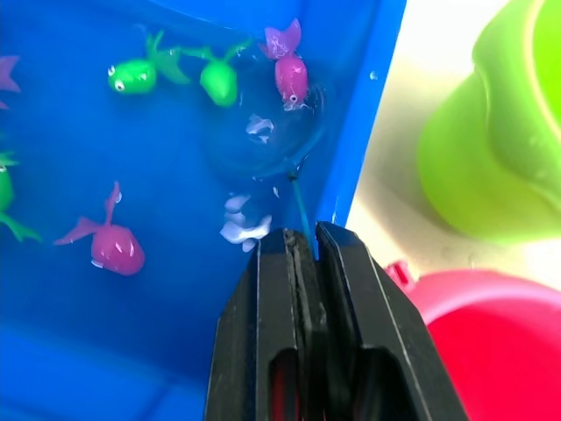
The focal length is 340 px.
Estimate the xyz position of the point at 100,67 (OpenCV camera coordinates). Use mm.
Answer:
(-93, -72, 174)

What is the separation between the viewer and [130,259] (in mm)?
148

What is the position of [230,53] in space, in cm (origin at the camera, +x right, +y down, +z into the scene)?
(-2.6, -8.0, 17.8)

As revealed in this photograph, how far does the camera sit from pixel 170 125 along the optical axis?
173 millimetres

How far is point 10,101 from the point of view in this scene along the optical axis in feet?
0.539

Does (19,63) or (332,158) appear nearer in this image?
(332,158)

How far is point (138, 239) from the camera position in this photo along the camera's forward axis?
157 millimetres

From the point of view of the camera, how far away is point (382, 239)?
191 millimetres

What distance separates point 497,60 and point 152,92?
0.153m

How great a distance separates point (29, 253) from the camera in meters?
0.147

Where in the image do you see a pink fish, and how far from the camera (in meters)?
(289,77), 0.166 meters

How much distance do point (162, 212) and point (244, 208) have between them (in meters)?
0.039

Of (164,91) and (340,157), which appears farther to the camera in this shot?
(164,91)

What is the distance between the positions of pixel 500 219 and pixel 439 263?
4.6cm

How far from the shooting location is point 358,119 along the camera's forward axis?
117 mm

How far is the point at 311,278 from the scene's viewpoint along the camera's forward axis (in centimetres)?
6.9

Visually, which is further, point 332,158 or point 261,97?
point 261,97
